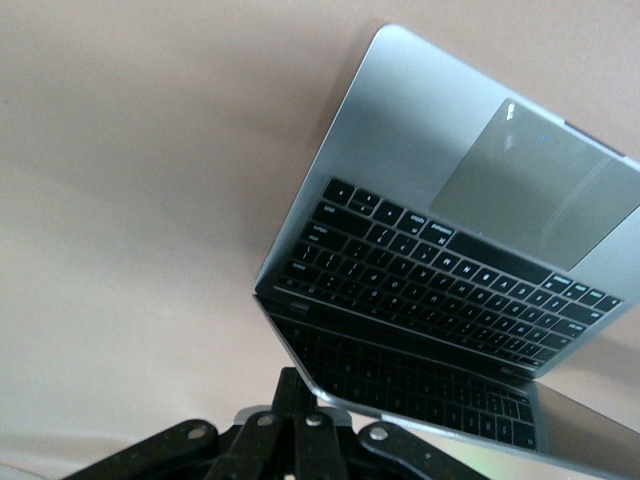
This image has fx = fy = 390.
Weighing the spot at (36, 309) against the spot at (326, 110) for camera distance, the nearer is the spot at (326, 110).
Weighing the spot at (587, 445) against the spot at (473, 266) for camera distance, the nearer is the spot at (587, 445).
Weighing the spot at (34, 277) against the spot at (144, 398) for camera distance, the nearer is the spot at (34, 277).
